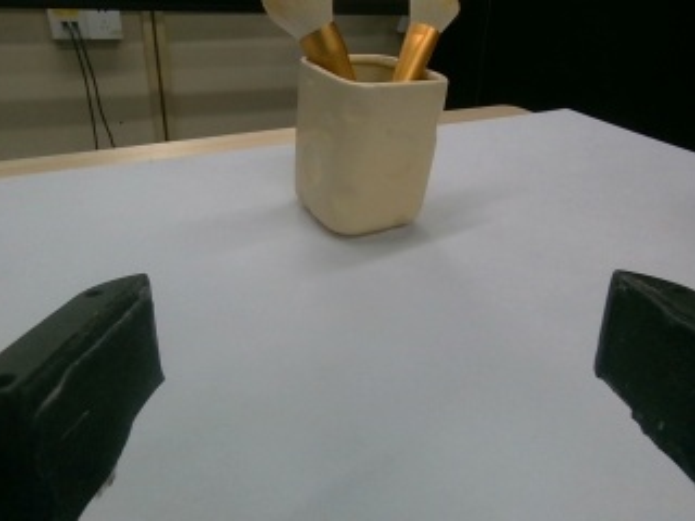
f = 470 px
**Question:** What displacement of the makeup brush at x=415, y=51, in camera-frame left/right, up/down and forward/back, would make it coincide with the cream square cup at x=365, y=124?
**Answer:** 3.5 centimeters to the left, 5.7 centimeters down and 2.6 centimeters back.

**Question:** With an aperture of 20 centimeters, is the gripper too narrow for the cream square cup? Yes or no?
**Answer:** No.

